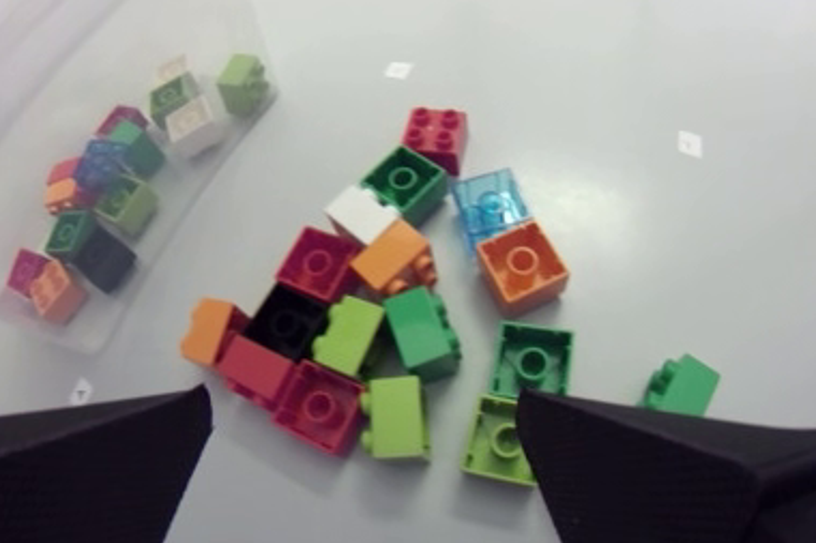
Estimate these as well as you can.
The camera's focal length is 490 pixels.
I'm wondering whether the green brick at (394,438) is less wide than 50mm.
yes

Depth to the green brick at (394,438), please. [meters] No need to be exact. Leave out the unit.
0.18

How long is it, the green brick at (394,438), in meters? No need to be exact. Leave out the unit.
0.03

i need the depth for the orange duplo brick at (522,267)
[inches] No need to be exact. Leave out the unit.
8

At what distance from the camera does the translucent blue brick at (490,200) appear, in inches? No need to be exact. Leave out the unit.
9

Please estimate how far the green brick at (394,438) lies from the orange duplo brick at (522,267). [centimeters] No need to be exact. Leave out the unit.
10

